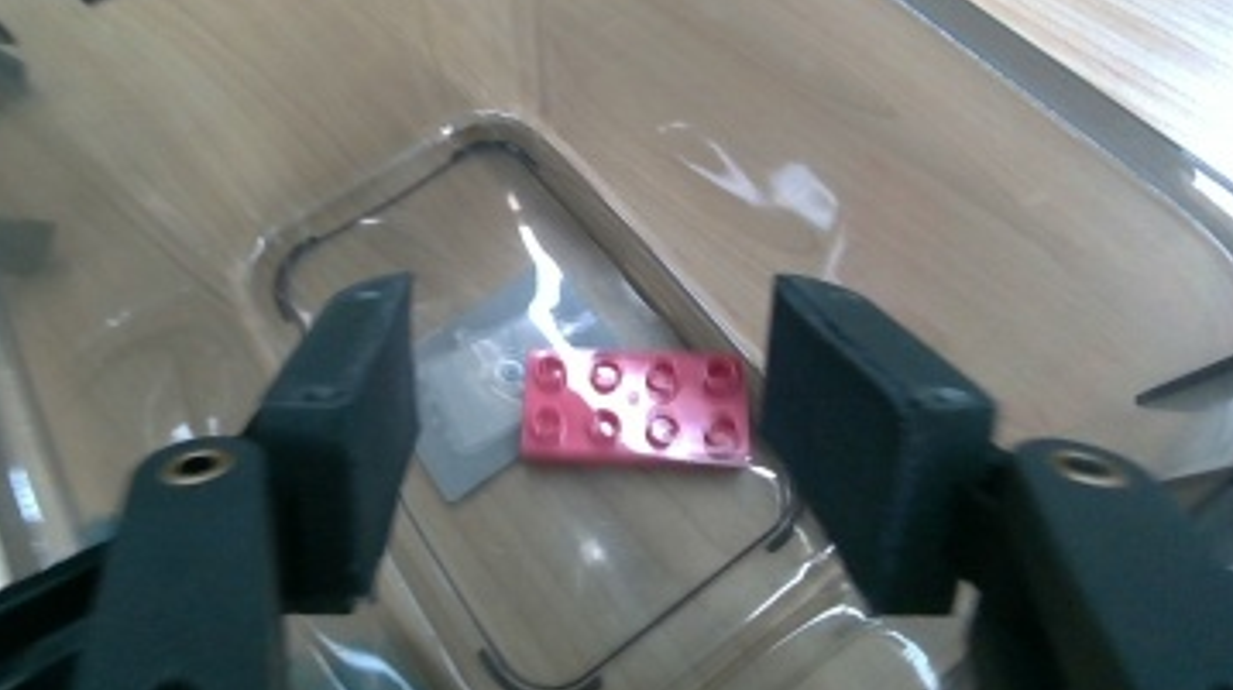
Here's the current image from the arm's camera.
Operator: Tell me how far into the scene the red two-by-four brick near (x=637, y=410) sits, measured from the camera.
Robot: 8 inches
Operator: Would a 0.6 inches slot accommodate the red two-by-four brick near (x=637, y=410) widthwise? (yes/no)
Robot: no
